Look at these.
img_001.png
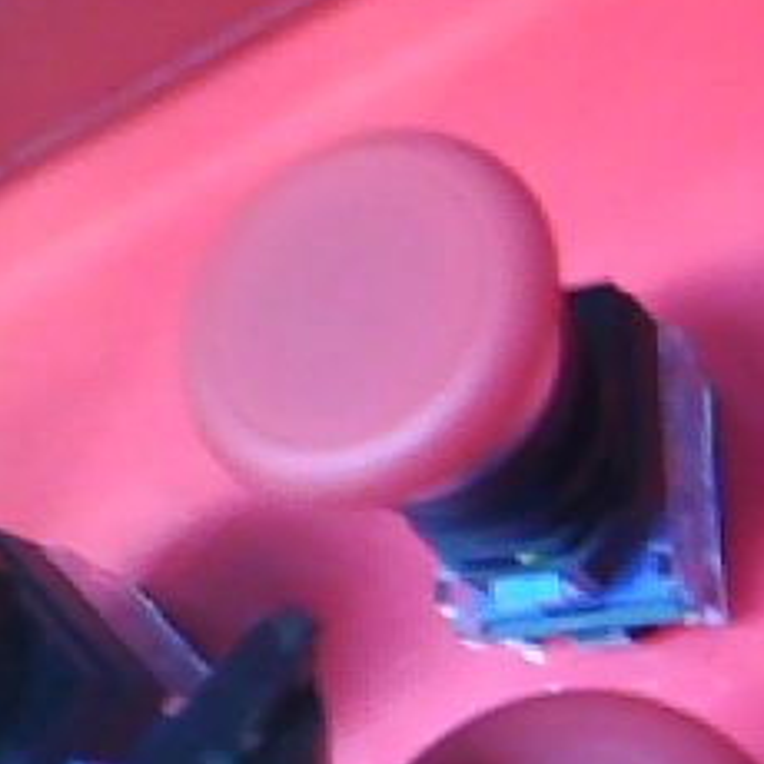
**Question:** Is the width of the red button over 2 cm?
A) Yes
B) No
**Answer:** A) Yes

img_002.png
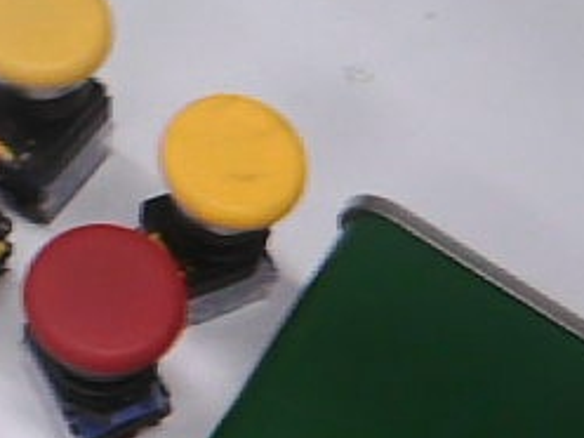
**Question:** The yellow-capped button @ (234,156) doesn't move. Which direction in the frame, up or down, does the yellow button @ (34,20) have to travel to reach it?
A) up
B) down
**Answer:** B) down

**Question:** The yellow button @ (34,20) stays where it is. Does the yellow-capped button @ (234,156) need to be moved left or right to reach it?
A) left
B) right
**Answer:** A) left

